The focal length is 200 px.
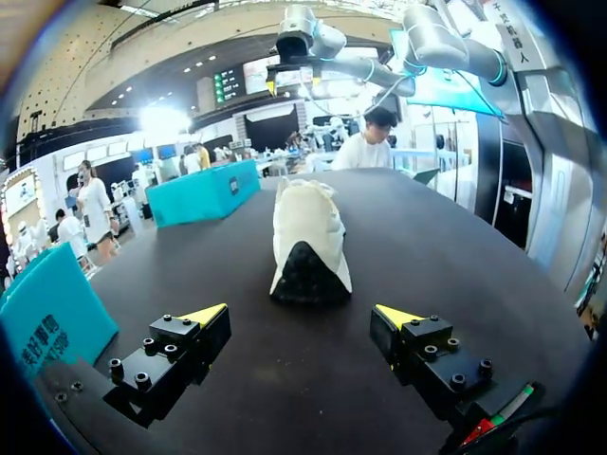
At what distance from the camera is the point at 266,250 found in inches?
13.21

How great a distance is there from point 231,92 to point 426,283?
22.789 ft

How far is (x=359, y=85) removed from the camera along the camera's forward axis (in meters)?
4.603

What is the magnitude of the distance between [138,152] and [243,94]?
3711 mm

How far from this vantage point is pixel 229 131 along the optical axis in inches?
222.46

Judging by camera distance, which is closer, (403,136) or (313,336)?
(313,336)

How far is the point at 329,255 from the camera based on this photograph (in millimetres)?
181

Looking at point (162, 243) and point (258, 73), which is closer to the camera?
point (162, 243)

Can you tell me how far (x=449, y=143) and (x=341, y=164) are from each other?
2.987 m

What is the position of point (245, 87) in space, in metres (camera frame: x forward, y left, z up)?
(4.862, 1.758, 4.491)

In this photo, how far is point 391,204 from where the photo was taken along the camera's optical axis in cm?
46.5

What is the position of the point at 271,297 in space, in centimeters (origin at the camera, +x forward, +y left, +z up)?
(22.5, 3.5, -7.6)

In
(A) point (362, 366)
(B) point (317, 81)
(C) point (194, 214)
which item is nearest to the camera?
(A) point (362, 366)

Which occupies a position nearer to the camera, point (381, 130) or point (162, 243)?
point (162, 243)

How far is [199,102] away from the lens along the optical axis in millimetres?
4942

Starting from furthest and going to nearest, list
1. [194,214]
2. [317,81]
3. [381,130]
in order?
[381,130] → [194,214] → [317,81]

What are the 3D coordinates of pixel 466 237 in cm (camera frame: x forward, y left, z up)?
(27.1, -29.5, -0.9)

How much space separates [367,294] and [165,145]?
714.8 cm

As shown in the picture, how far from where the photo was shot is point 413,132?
3.969 meters

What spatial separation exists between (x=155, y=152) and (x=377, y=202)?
685.9 cm

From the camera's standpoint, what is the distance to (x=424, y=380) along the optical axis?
0.044 m

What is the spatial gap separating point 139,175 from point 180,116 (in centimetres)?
246.2

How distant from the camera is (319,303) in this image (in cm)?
20.3
